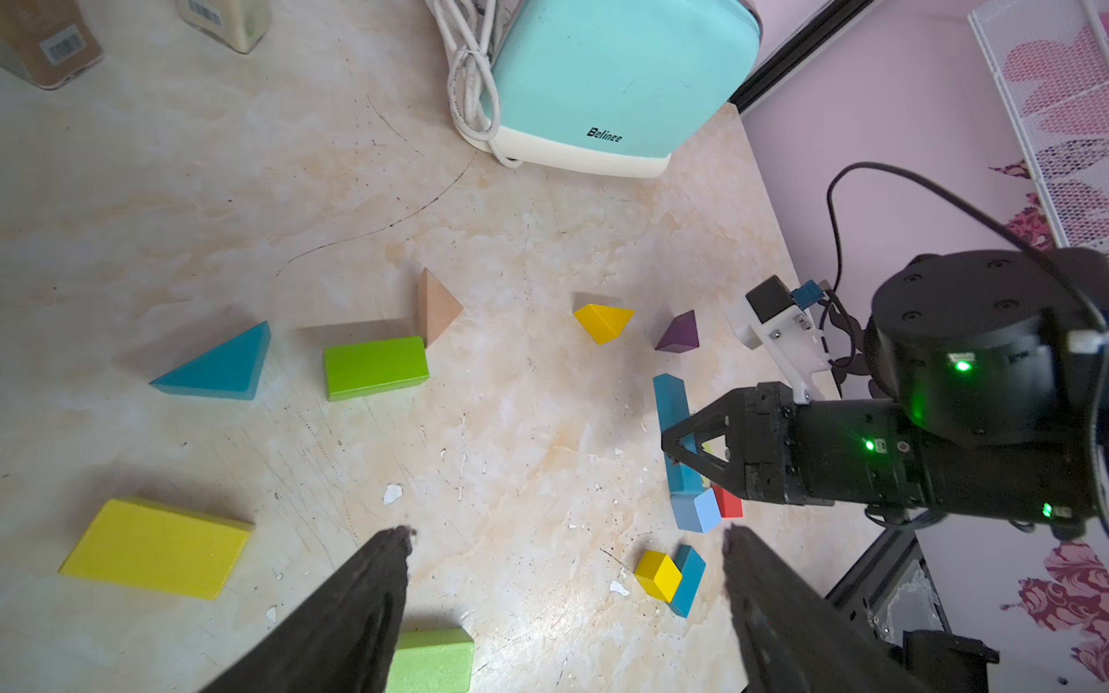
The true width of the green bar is 3.1 centimeters.
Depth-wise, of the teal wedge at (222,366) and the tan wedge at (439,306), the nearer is the teal wedge.
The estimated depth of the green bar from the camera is 24.9 centimeters.
